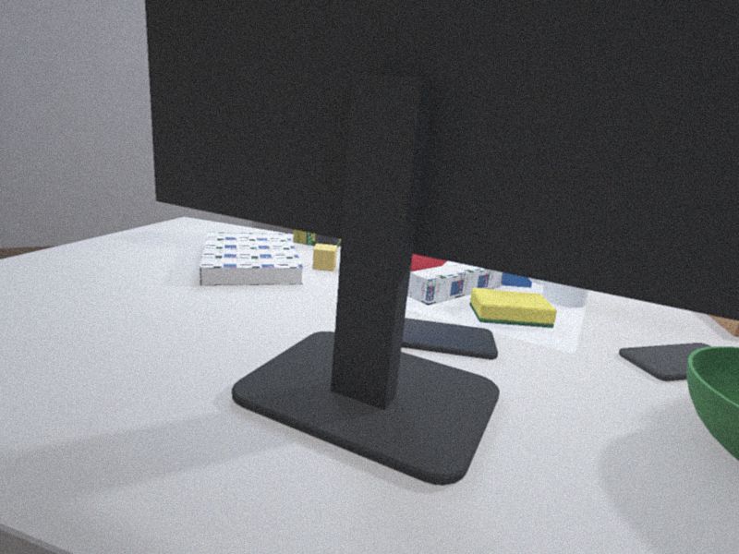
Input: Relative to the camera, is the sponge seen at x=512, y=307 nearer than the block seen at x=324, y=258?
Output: Yes.
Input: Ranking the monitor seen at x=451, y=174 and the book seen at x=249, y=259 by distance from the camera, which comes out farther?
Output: The book.
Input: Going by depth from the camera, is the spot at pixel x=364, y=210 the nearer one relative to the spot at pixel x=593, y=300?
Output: Yes.
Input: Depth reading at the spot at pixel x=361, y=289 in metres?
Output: 0.39 metres.
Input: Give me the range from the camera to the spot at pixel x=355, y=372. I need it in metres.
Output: 0.41 metres.
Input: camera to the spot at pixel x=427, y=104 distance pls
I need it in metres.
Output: 0.34 metres.
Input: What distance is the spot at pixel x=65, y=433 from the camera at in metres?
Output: 0.36 metres.
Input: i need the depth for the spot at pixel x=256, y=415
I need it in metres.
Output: 0.40 metres.
